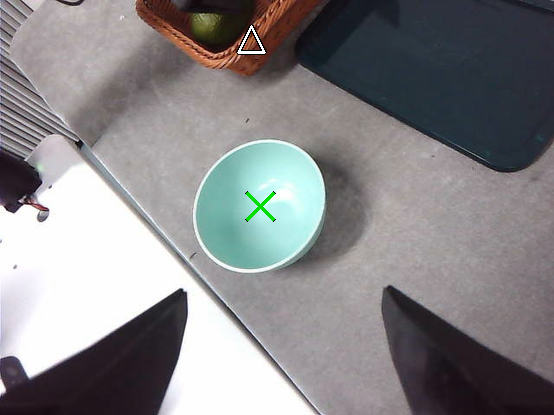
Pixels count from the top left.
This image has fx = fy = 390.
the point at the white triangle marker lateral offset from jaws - left 32 millimeters
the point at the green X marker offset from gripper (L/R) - left 24 millimeters
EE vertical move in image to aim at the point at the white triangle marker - up
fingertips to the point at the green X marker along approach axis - 258 millimeters
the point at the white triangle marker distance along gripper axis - 316 millimeters
